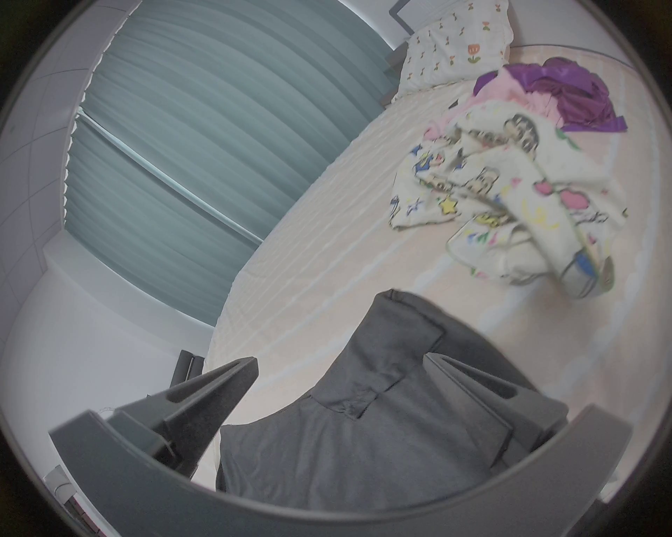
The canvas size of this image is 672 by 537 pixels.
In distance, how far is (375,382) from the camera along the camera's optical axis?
0.16 metres

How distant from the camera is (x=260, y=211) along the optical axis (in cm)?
135.2

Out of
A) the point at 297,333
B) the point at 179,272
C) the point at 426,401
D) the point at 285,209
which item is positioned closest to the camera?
the point at 426,401

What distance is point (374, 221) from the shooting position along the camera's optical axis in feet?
1.06

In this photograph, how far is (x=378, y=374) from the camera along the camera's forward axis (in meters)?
0.16

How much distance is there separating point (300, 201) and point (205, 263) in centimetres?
128.3

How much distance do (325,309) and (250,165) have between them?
1302 millimetres

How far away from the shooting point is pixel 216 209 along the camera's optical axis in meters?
1.27

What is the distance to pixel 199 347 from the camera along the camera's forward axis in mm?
1844

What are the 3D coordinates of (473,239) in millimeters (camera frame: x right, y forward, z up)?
(110, 123, 23)

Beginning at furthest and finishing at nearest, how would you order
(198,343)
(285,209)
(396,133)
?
1. (198,343)
2. (285,209)
3. (396,133)

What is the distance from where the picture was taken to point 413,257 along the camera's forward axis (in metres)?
0.22

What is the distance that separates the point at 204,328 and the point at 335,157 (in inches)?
98.77

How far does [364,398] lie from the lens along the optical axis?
0.519 ft

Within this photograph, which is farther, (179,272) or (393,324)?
(179,272)

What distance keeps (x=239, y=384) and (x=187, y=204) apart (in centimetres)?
171.0

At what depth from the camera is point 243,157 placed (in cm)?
107.7

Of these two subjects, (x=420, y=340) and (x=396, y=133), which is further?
(x=396, y=133)

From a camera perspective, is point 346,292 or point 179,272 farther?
point 179,272

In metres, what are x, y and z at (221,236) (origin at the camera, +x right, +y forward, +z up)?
(-0.993, 1.416, 0.282)

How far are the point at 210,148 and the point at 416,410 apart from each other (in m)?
1.61

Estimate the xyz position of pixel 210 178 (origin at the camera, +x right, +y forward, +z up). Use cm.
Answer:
(-94.3, 111.2, 67.8)

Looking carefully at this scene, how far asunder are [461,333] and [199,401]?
17.3 centimetres
